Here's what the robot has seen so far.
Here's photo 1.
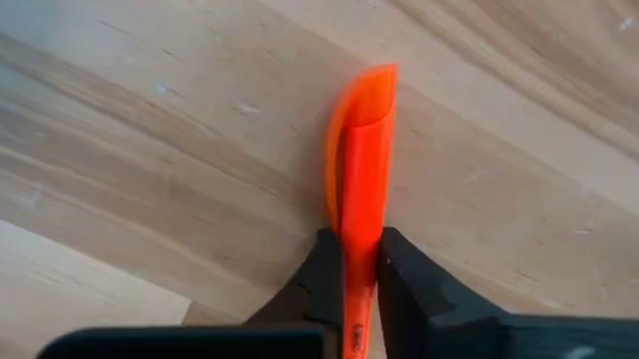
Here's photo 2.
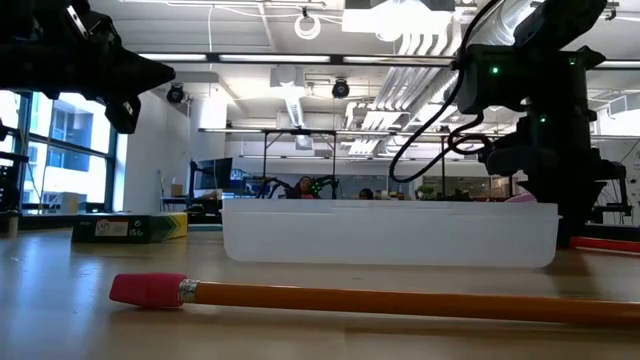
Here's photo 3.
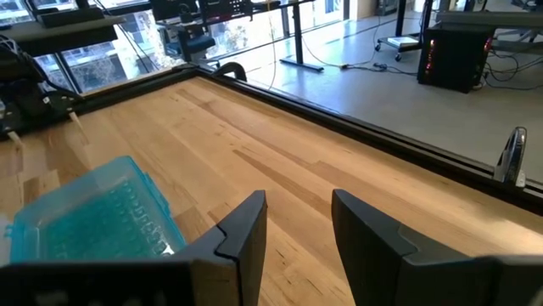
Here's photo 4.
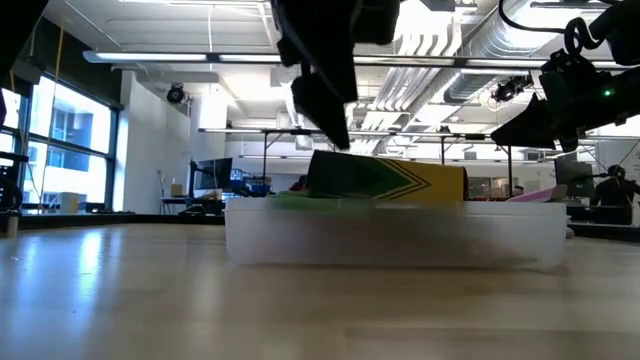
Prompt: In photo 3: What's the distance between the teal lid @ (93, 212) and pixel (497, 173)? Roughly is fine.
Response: They're about 47 centimeters apart.

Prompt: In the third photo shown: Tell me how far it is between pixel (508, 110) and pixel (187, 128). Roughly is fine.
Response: About 248 centimeters.

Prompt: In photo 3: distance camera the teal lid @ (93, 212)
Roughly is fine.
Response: It's 34 centimeters away.

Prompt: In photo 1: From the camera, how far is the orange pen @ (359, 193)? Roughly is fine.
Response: 9 centimeters.

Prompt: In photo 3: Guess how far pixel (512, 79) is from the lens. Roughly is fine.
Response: Somewhere near 249 centimeters.

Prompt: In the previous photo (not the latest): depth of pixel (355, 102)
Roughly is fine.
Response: Around 247 centimeters.

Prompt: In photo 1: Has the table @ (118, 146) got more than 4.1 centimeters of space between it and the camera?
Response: Yes.

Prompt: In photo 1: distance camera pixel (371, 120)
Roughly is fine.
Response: The depth is 9 centimeters.

